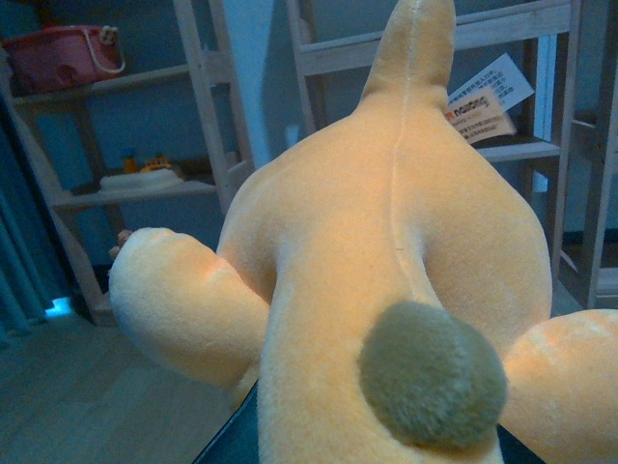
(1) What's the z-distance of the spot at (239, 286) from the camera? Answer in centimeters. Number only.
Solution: 11.4
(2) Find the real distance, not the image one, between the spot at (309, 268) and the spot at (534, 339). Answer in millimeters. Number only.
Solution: 75
